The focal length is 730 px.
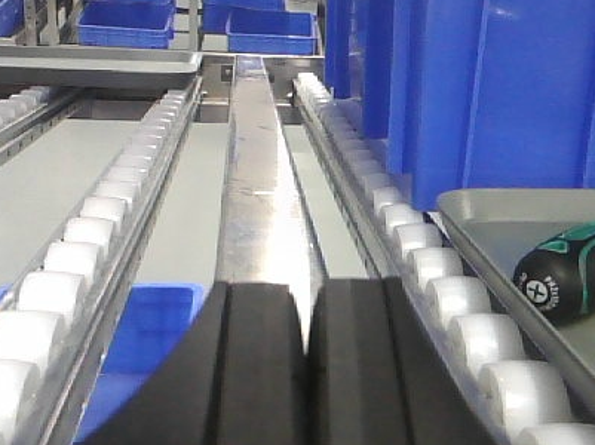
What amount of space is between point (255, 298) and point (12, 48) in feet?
3.29

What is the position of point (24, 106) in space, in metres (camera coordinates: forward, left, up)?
(0.736, 0.275, 0.118)

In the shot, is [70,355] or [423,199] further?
[423,199]

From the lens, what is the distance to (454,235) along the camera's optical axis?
341 mm

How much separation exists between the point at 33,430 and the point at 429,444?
194 millimetres

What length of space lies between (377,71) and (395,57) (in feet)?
0.40

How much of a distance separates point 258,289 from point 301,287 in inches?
8.39

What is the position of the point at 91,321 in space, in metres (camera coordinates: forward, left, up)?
(0.308, 0.084, -0.040)

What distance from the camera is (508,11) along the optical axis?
0.36 meters

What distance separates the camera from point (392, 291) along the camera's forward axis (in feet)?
0.35

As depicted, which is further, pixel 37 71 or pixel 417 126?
pixel 37 71

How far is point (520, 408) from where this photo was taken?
231 millimetres

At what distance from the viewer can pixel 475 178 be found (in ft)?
1.29

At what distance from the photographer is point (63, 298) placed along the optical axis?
0.29 meters

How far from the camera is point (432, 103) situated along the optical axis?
38.0 centimetres

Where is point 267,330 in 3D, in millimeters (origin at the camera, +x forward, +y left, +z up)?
(98, 4, -14)

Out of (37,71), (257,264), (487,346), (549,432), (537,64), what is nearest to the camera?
(549,432)

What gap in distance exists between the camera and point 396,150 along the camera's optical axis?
17.11 inches

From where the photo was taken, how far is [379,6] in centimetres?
51.3

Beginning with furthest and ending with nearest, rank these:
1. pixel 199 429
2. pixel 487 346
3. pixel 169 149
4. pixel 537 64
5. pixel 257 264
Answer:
1. pixel 169 149
2. pixel 537 64
3. pixel 257 264
4. pixel 487 346
5. pixel 199 429

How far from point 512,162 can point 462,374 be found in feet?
0.49

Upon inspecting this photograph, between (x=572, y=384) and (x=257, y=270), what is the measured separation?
139 mm

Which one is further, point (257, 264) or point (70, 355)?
point (257, 264)
